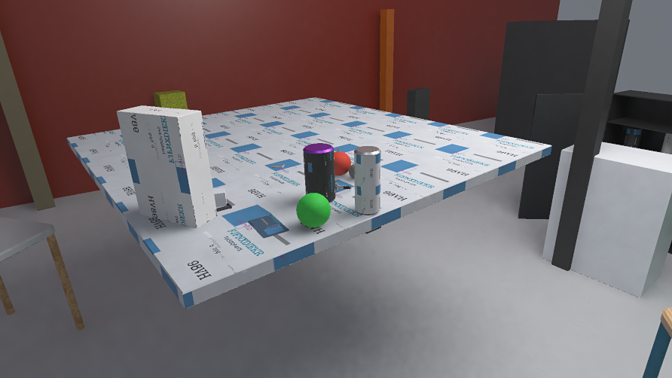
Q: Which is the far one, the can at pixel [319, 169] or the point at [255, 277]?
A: The can at pixel [319, 169]
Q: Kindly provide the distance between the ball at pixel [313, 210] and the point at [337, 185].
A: 0.207 meters
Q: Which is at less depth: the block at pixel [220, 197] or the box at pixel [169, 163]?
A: The box
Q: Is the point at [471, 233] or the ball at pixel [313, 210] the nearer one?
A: The ball at pixel [313, 210]
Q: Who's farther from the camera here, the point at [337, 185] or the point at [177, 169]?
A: The point at [337, 185]
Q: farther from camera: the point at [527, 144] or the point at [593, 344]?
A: The point at [593, 344]
